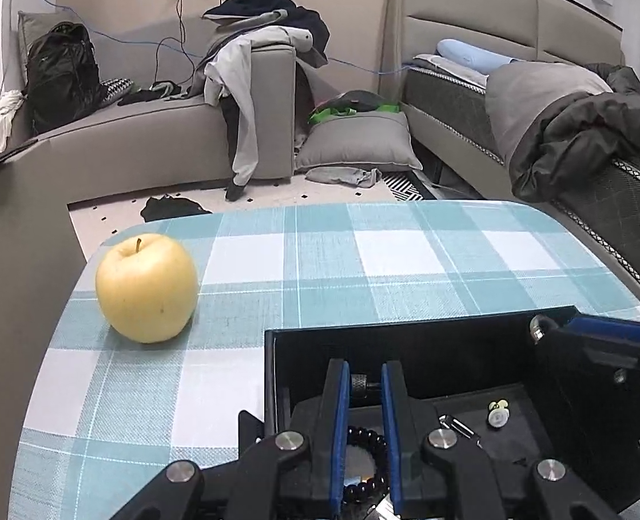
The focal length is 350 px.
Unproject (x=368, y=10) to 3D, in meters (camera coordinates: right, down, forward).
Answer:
(0.206, -1.304, 1.485)

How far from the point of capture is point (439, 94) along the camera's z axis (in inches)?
48.69

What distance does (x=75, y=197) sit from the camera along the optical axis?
46.27 inches

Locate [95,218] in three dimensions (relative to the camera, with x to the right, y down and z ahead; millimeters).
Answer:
(-864, -171, 1144)

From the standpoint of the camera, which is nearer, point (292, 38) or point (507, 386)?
point (507, 386)

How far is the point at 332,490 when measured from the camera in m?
0.06

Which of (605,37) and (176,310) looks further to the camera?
(605,37)

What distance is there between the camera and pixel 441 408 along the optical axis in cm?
19.1

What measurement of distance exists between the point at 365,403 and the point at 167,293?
5.48 inches

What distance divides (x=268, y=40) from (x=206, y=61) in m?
0.22

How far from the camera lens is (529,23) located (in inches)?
56.27

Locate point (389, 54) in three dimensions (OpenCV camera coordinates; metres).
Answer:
(0.318, -1.056, 1.550)

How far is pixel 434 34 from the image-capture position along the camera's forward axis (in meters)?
1.45

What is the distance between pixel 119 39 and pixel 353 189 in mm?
1355

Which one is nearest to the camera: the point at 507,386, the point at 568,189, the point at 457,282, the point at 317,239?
the point at 507,386

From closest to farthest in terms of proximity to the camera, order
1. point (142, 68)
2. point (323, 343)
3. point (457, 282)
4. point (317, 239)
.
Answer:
point (323, 343), point (457, 282), point (317, 239), point (142, 68)

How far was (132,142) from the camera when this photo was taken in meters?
1.09

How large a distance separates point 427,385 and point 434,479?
0.13m

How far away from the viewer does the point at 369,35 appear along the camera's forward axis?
61.42 inches

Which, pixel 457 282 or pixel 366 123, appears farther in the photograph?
pixel 366 123

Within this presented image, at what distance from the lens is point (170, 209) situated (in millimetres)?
1133

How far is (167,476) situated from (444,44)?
6.003 ft

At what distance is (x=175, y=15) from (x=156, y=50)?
0.603 feet
